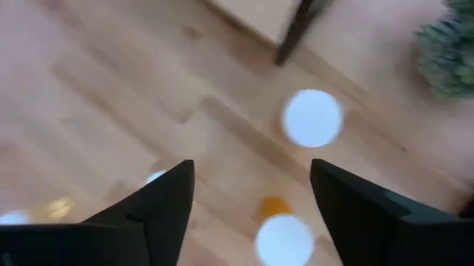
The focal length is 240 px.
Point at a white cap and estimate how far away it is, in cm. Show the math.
Location: (285, 239)
Edges: (255, 240), (313, 240)
Apparent span = 313 - 255 = 58 px
Actual span ~ 4.4 cm
Depth = focal length * actual span / apparent span = 240 * 4.4 / 58 = 18.2 cm
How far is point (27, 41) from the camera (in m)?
0.270
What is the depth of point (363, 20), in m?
0.246
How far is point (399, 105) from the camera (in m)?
0.243
